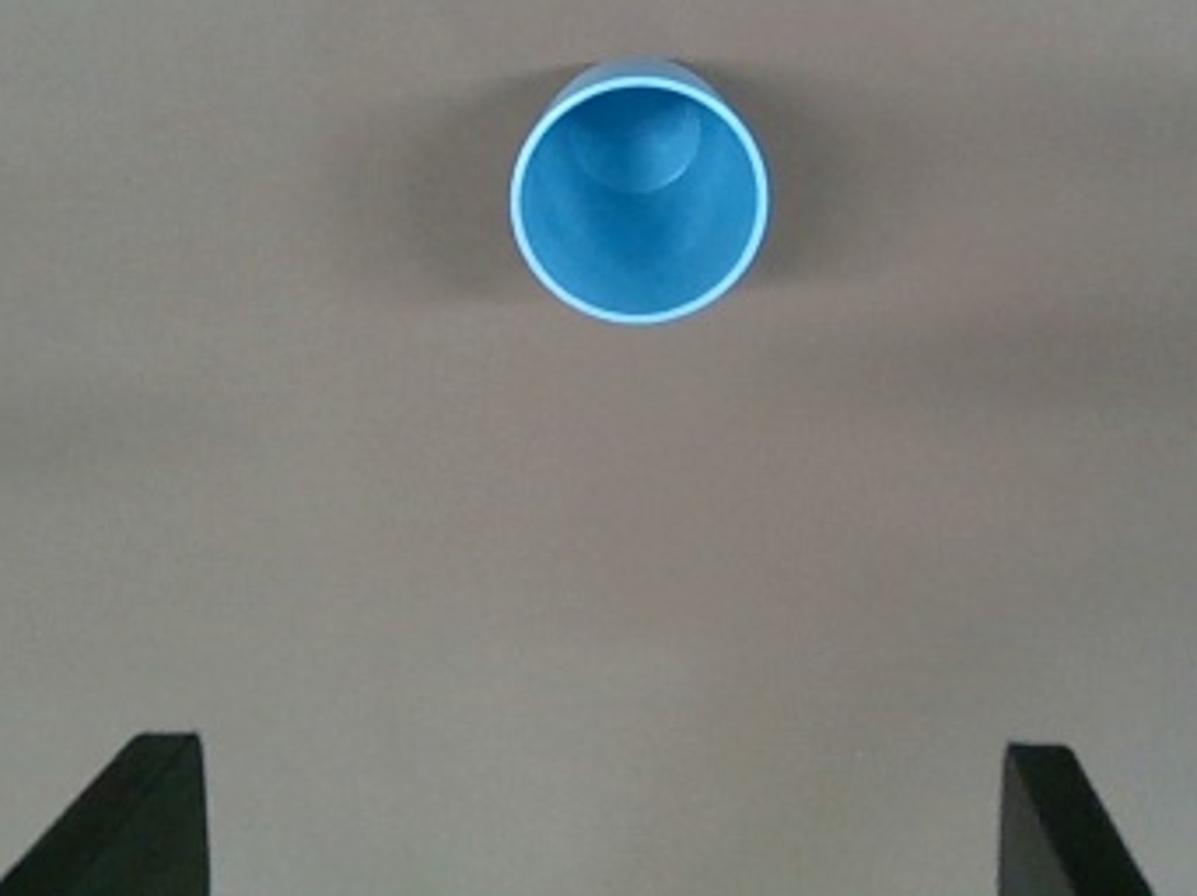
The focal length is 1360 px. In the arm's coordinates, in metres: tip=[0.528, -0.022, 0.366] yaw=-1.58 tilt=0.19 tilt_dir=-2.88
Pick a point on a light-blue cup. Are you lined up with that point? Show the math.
Light-blue cup: pixel (638, 194)
Where the gripper would land: (616, 154)
Gap right in the picture: about 0.007 m
Gap up in the picture: about -0.016 m
Picture right, in the arm's axes = (cos(yaw), sin(yaw)) = (cos(-1.58), sin(-1.58)) = (-0.009, -1.000)
Picture up, in the arm's axes = (-sin(yaw), cos(yaw)) = (1.000, -0.009)
Move = gap right * picture right + gap up * picture up = 0.007 * (-0.009, -1.000) + (-0.016) * (1.000, -0.009) = (-0.016, -0.007) m
New position = tip + move = (0.528, -0.022) + (-0.016, -0.007) = (0.512, -0.029) m
Length of the move = sqrt((-0.016)^2 + (-0.007)^2) = 0.017 m
Lined up (within 0.02 m)? 0.017 < 0.02, so yes
